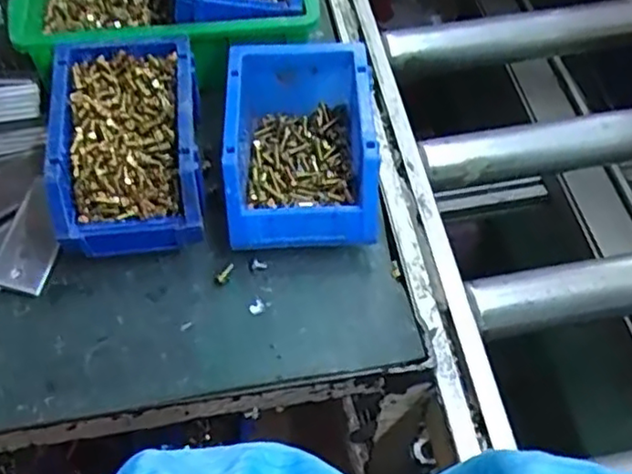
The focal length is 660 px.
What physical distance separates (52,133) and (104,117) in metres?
0.039

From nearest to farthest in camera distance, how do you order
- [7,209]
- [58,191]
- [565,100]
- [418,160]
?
[58,191], [7,209], [418,160], [565,100]

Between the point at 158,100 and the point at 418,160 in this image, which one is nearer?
the point at 158,100

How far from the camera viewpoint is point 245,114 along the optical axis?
1.778ft

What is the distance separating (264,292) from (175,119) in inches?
5.69

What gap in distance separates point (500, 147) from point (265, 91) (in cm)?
22.9

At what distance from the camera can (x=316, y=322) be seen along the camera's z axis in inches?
18.58

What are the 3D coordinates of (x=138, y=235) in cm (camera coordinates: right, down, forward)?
(-12.6, -0.1, 47.3)

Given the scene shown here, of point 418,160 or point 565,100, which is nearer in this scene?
point 418,160

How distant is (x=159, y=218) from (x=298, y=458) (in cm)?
26.2

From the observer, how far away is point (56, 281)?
1.598 feet

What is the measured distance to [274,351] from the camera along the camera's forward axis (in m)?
0.461

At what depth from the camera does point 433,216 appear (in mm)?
554

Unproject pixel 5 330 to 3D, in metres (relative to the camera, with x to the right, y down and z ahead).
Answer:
(-0.217, 0.065, 0.466)

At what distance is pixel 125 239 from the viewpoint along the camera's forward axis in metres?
0.474

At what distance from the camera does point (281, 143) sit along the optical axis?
544 mm

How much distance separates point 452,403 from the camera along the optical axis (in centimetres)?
46.2

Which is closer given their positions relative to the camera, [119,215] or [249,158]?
[119,215]

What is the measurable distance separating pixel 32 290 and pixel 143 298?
81 millimetres

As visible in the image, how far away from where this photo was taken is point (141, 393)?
44.0cm

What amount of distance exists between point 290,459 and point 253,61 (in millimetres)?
342

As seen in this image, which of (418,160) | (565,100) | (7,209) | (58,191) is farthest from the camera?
(565,100)

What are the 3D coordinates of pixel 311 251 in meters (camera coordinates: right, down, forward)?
(-0.003, 0.010, 0.491)
